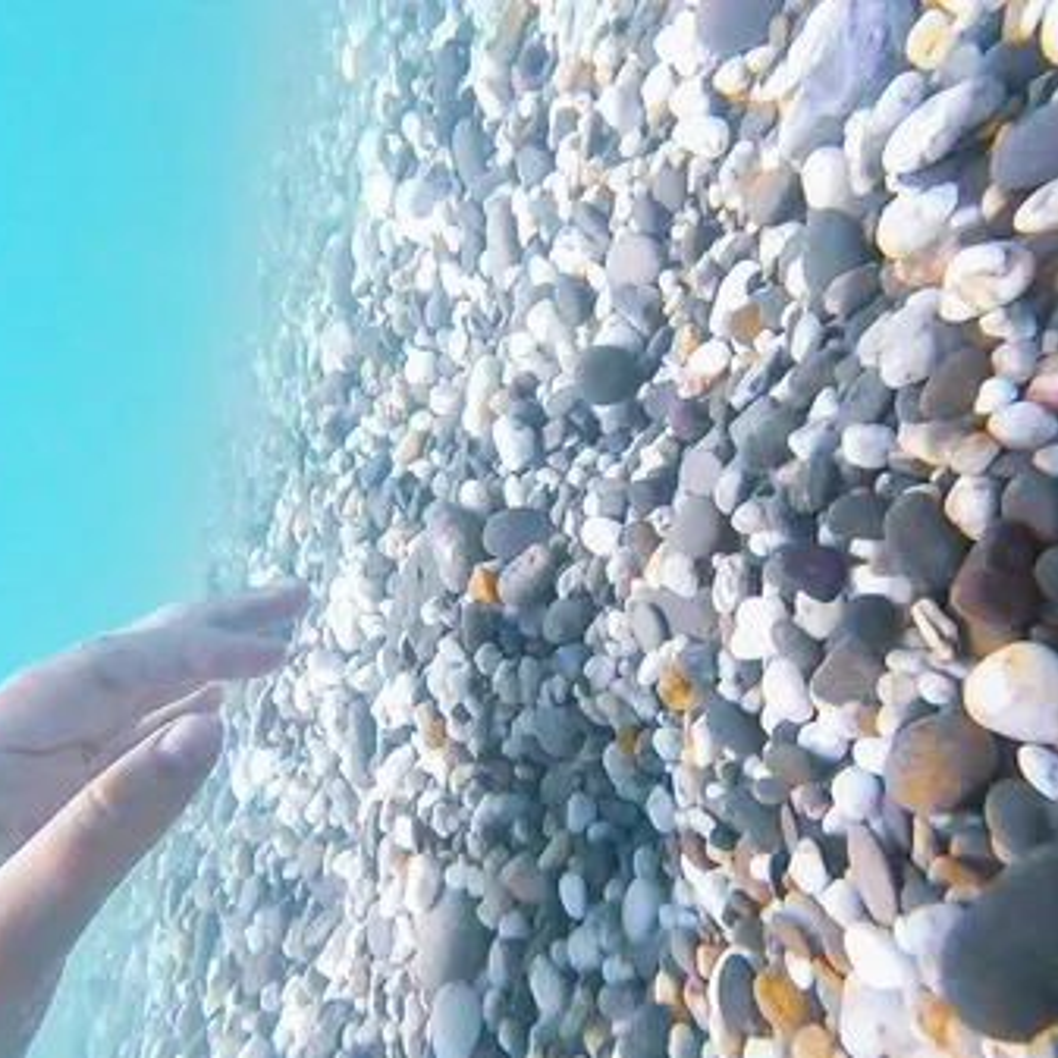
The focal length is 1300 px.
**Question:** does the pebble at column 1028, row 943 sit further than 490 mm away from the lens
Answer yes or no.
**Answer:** no

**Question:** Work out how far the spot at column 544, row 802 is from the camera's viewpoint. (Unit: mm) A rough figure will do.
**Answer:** 610 mm or so.

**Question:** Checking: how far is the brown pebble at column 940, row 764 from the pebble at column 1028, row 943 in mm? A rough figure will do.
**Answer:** roughly 59 mm

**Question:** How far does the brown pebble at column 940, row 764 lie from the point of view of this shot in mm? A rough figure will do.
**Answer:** Around 407 mm.

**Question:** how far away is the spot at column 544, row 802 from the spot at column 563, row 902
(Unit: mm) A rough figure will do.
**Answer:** Somewhere around 49 mm.

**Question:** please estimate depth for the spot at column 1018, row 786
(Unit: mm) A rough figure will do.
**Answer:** Somewhere near 394 mm.

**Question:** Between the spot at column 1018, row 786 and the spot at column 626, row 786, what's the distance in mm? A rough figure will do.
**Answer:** The distance is about 213 mm.

